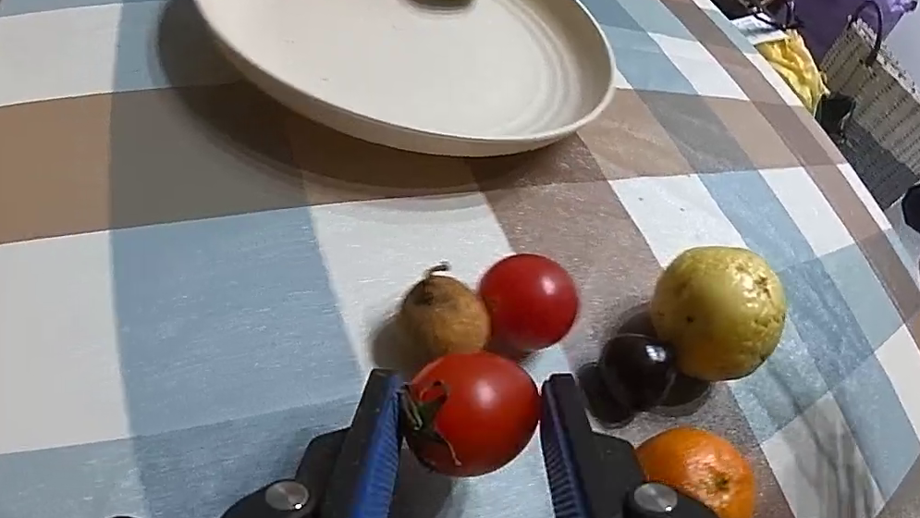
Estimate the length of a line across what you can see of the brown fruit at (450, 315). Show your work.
True size ~ 2.1 cm
Opposite edges: (419, 346), (474, 292)
Size in the image = sqrt((474 - 419)**2 + (346 - 292)**2) = 77 px
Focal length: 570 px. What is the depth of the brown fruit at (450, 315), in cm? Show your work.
Distance from the camera = focal length * true size / size in the image = 570 * 2.1 / 77 = 15.5 cm
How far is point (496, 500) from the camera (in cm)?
14.3
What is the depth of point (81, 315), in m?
0.129
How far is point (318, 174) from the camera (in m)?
0.189
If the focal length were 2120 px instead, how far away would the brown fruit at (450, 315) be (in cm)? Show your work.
Distance from the camera = focal length * true size / size in the image = 2120 * 2.1 / 77 = 57.8 cm
